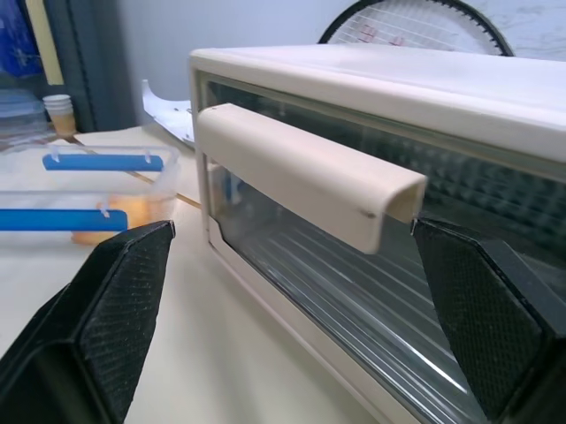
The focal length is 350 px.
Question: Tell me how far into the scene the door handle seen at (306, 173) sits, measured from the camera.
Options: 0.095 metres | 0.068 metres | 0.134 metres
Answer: 0.134 metres

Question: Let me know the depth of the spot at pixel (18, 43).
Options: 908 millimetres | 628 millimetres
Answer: 908 millimetres

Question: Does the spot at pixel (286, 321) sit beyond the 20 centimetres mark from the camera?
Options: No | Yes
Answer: Yes

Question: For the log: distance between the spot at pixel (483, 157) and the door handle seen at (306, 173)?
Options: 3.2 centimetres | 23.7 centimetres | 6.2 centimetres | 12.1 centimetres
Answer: 6.2 centimetres

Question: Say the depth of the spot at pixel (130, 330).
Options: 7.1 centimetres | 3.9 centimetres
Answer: 7.1 centimetres

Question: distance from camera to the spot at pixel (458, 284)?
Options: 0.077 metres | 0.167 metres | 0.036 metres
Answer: 0.077 metres

